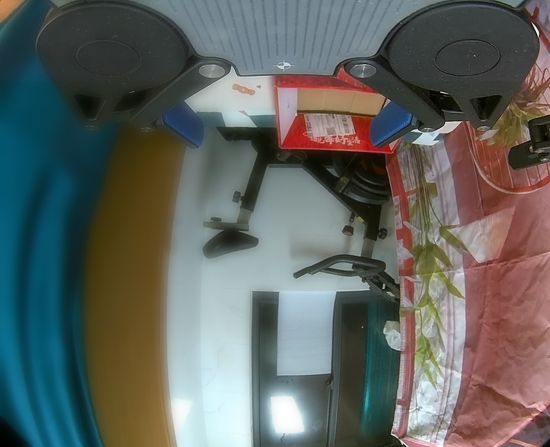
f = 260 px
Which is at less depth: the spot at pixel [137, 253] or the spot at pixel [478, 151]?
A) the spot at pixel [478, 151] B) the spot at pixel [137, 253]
A

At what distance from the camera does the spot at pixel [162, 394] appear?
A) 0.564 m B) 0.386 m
A

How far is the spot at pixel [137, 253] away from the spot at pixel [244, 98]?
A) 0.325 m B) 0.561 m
B

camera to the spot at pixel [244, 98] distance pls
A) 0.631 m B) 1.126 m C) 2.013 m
A

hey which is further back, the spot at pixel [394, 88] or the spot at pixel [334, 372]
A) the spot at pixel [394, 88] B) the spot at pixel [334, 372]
B

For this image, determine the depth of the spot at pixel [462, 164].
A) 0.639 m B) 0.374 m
A

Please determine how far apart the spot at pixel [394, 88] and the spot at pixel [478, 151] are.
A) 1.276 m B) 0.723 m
B

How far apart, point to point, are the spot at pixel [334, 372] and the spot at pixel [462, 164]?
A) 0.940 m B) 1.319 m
B

